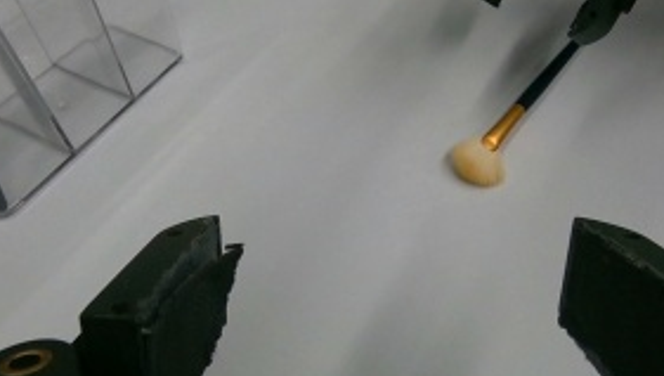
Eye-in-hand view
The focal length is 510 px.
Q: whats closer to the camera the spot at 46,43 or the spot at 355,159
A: the spot at 46,43
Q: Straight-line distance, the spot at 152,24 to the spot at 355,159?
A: 4.7 inches
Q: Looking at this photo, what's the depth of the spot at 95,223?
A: 8.8 inches
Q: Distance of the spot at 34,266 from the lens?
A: 8.3 inches
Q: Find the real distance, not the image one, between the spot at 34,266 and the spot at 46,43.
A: 3.5 inches
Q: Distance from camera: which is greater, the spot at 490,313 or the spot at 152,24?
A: the spot at 152,24
